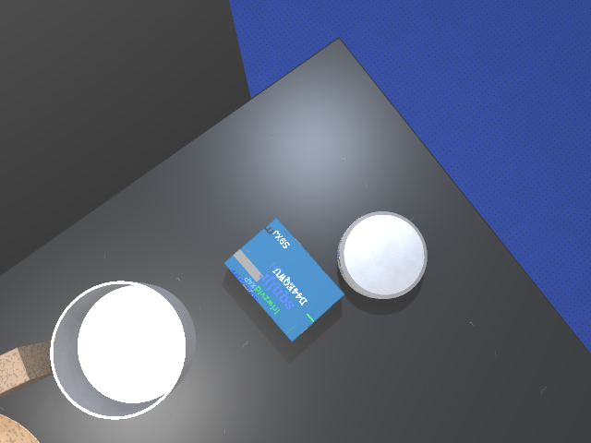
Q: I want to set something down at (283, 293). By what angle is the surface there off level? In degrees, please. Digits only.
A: 0
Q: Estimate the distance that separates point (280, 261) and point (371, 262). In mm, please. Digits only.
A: 88
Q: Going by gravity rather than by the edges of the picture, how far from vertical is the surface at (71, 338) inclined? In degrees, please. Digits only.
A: 1
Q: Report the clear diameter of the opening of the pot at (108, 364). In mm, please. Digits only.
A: 117
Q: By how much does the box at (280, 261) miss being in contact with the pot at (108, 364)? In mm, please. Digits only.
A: 60
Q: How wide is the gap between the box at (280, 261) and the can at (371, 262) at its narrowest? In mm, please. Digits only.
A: 12
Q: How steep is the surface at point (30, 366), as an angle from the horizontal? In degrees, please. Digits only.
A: 90
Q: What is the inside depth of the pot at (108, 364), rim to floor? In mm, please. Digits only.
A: 51
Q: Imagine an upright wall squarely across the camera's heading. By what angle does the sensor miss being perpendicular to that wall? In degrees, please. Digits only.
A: 8
